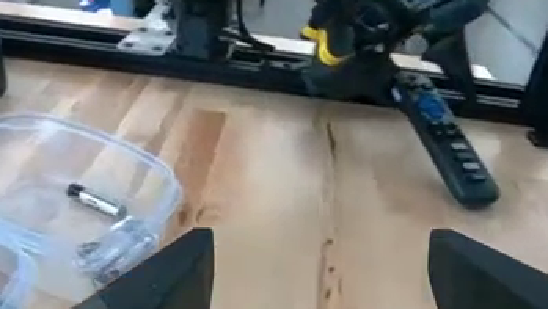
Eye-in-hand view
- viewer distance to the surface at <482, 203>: 396 millimeters
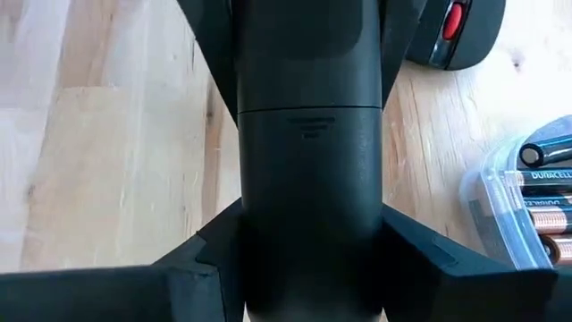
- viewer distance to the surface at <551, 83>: 184 millimeters
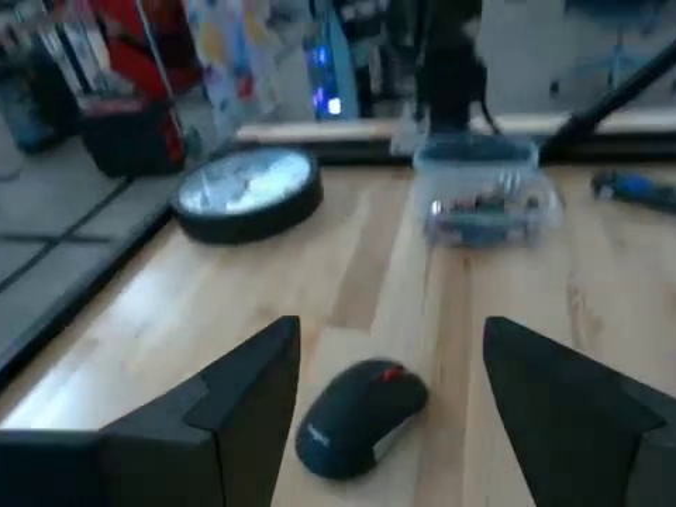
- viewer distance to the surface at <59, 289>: 2078 millimeters
